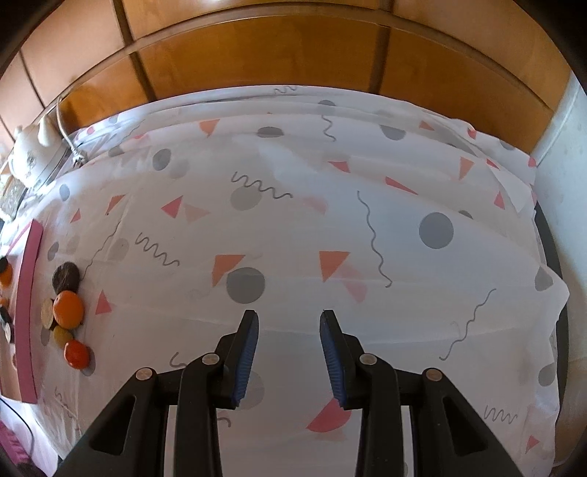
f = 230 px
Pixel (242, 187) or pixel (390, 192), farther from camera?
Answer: Pixel (242, 187).
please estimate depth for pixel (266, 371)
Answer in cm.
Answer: 14.2 cm.
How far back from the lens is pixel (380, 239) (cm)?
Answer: 18.0 cm.
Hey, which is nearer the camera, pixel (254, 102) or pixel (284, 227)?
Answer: Pixel (284, 227).
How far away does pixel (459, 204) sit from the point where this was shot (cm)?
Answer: 19.5 cm.
